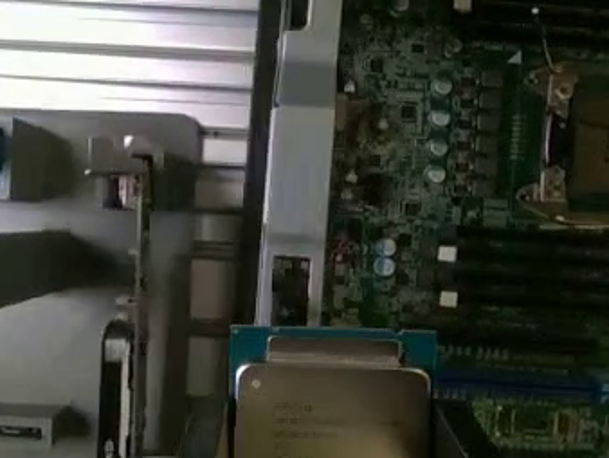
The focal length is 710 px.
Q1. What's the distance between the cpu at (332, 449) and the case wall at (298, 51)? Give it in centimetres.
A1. 11.5 cm or so.

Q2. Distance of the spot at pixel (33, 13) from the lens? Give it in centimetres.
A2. I'd estimate 35.6 cm.

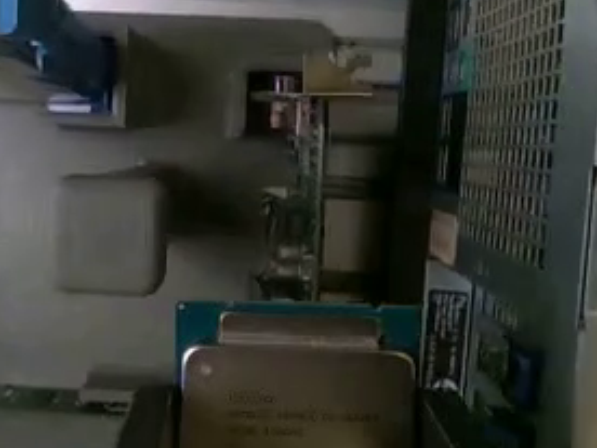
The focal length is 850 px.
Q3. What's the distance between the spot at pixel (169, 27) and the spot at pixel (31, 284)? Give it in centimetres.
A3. 12.0 cm or so.

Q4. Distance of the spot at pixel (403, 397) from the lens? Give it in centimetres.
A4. I'd estimate 14.6 cm.

